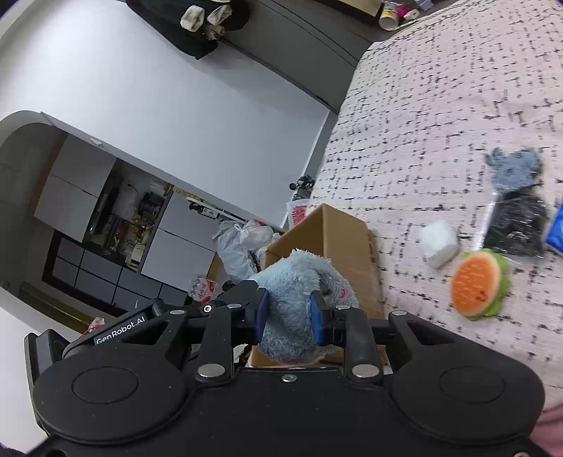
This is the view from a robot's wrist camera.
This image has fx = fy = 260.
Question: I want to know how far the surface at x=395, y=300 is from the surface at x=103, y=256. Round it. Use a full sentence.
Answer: The distance separating the surface at x=395, y=300 and the surface at x=103, y=256 is roughly 308 cm.

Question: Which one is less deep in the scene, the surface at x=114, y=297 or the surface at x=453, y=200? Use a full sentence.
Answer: Depth-wise, of the surface at x=114, y=297 and the surface at x=453, y=200, the nearer is the surface at x=453, y=200.

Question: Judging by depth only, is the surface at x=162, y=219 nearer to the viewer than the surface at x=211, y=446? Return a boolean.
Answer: false

